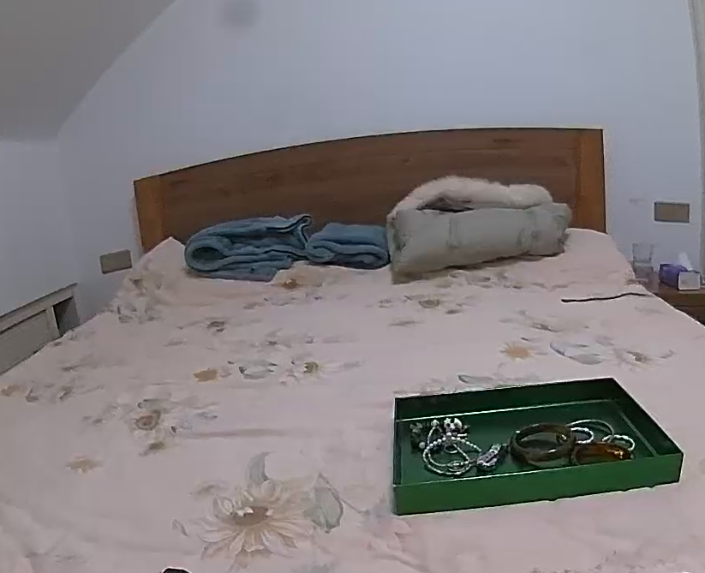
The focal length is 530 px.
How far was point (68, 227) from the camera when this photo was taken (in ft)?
7.279

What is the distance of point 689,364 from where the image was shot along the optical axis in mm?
738

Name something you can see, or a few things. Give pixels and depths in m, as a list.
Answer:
- shallow green tray (531, 491): 0.449 m
- bed (262, 435): 0.672 m

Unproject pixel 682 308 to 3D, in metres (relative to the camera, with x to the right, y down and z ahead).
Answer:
(1.113, 0.023, 1.559)

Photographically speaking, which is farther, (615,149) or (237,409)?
(615,149)

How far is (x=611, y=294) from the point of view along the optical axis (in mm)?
1226

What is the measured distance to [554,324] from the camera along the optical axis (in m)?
1.020

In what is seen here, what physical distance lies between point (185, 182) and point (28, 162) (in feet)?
2.495

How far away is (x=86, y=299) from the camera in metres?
2.285

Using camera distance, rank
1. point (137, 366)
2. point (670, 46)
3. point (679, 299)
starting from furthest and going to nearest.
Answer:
point (670, 46) → point (679, 299) → point (137, 366)

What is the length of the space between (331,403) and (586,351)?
0.444m

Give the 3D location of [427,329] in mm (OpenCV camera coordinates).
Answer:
(152, 87, 1070)

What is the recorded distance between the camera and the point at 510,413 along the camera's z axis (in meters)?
0.646

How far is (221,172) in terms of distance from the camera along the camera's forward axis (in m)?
2.051

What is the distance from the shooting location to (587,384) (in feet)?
2.112

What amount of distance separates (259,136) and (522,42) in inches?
42.08

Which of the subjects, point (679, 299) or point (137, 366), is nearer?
point (137, 366)

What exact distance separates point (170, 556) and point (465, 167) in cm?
173.6
